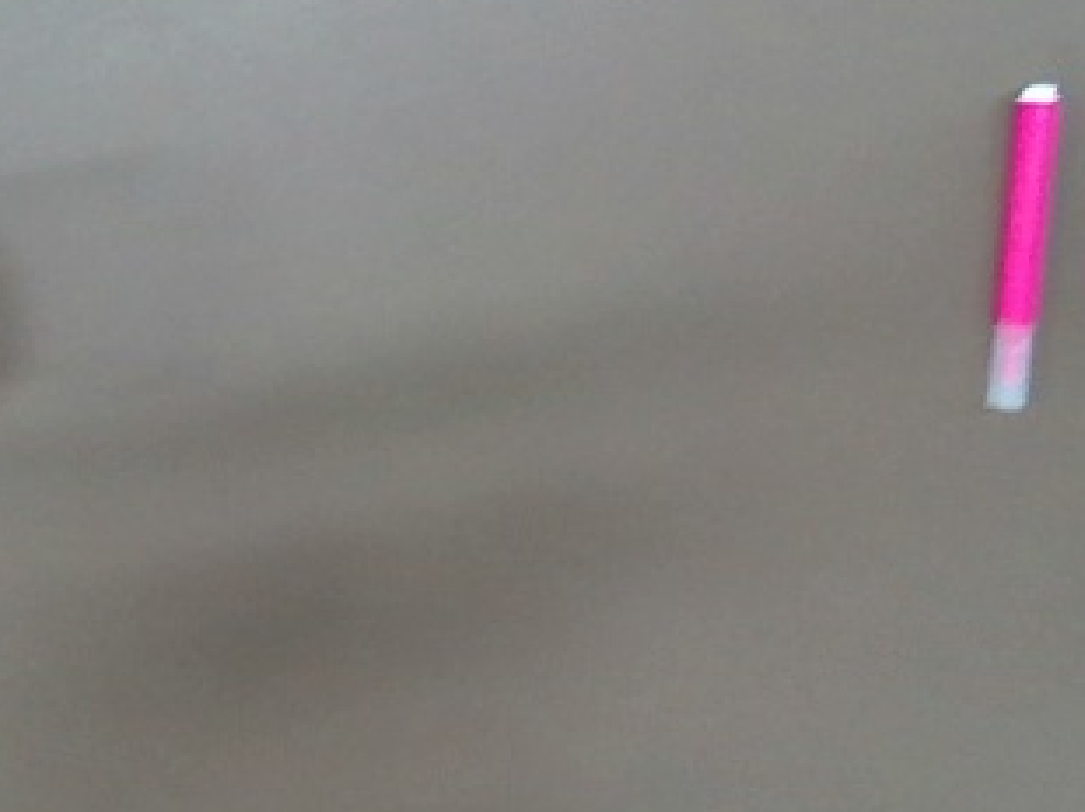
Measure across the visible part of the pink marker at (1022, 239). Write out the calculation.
True size: about 13.5 cm
Edge pixels: (1004, 411), (1039, 84)
Size in the image = sqrt((1039 - 1004)^2 + (411 - 84)^2) = 329 px
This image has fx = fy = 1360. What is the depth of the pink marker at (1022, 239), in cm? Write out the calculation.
Depth = focal length * true size / size in the image = 1360 * 13.5 / 329 = 55.8 cm
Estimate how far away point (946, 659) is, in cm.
58.8
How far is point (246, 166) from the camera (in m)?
0.520
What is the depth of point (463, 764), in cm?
57.7
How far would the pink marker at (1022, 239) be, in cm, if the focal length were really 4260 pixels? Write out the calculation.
Depth = focal length * true size / size in the image = 4260 * 13.5 / 329 = 174.8 cm
